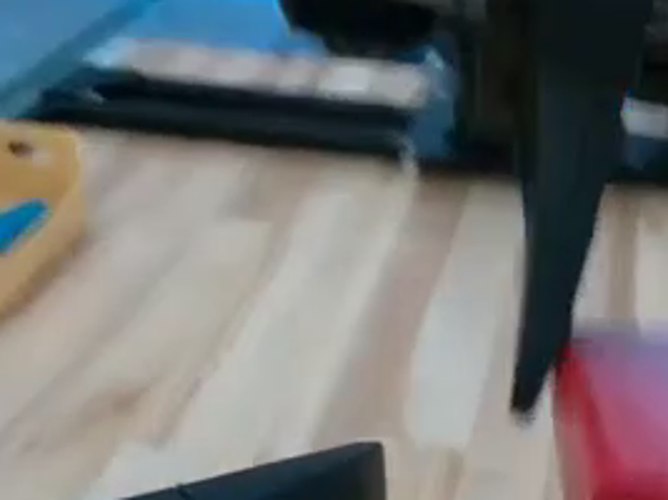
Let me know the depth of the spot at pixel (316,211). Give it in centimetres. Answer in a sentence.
The distance between the camera and the spot at pixel (316,211) comes out to 62.1 centimeters.
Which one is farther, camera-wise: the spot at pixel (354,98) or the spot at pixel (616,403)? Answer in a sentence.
Depth comparison of the spot at pixel (354,98) and the spot at pixel (616,403): the farther is the spot at pixel (354,98).
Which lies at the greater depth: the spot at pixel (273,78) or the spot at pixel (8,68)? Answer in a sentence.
Given the spot at pixel (273,78) and the spot at pixel (8,68), the farther one from the lens is the spot at pixel (8,68).
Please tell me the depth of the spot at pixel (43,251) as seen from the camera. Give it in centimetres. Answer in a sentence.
The spot at pixel (43,251) is at a depth of 56.9 centimeters.
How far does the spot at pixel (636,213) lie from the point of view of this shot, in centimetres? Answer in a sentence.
From the lens, the spot at pixel (636,213) is about 59.1 centimeters away.
